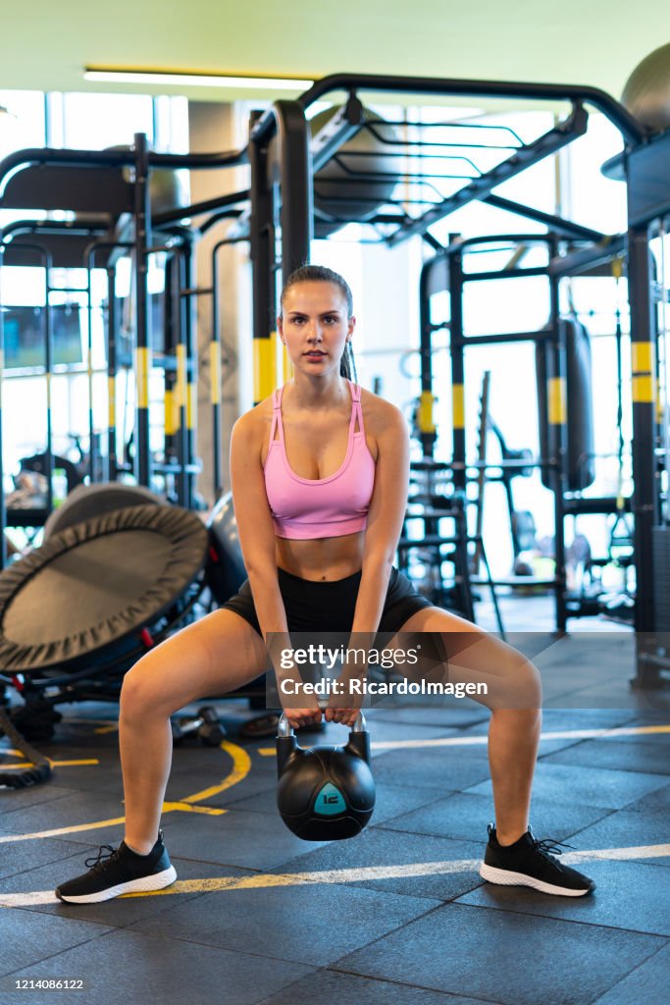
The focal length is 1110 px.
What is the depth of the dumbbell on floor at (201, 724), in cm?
371.1
